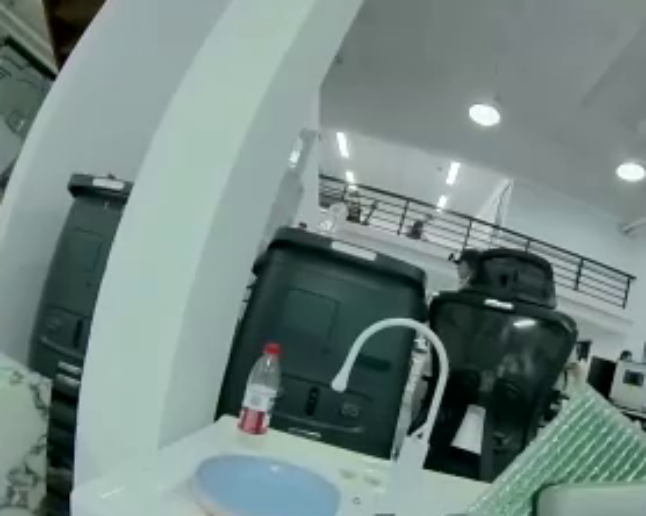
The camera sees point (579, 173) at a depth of 219.0 in.
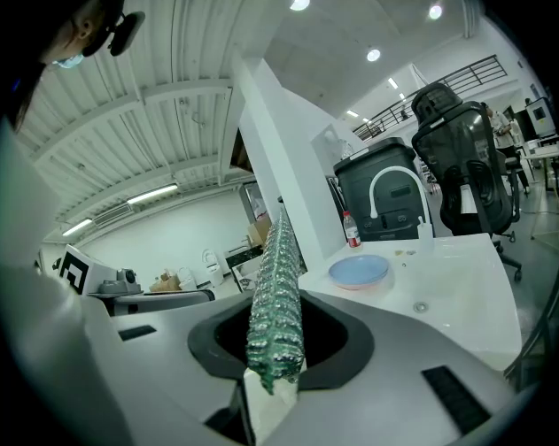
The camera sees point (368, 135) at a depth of 171.6 in.
